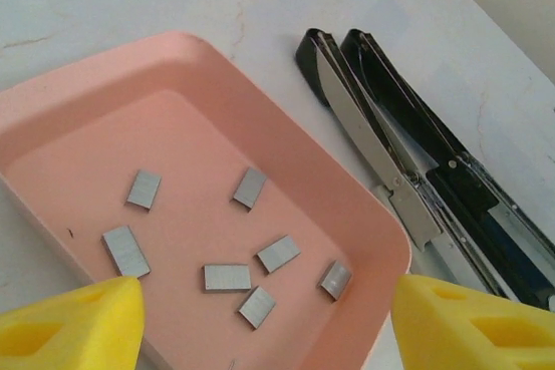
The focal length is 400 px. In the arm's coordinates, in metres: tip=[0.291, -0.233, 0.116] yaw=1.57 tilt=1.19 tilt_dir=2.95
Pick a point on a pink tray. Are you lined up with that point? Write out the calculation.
Pink tray: pixel (90, 79)
Spot straight below the gripper: (175, 365)
Gap right in the picture: about -0.064 m
Gap up in the picture: about 0.117 m
Picture right, in the arm's axes = (cos(yaw), sin(yaw)) = (cos(1.57), sin(1.57)) = (0.001, 1.000)
Picture up, in the arm's axes = (-sin(yaw), cos(yaw)) = (-1.000, 0.001)
Move = gap right * picture right + gap up * picture up = -0.064 * (0.001, 1.000) + 0.117 * (-1.000, 0.001) = (-0.117, -0.064) m
New position = tip + move = (0.291, -0.233) + (-0.117, -0.064) = (0.174, -0.297) m
Distance to move = sqrt((-0.117)^2 + (-0.064)^2) = 0.133 m
Lined up (within 0.02 m)? 0.133 >= 0.02, so no
